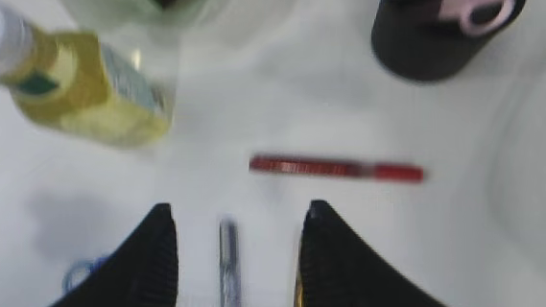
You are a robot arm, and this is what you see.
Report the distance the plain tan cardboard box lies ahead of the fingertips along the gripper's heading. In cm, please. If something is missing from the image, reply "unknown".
unknown
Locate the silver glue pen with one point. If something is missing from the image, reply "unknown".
228,288
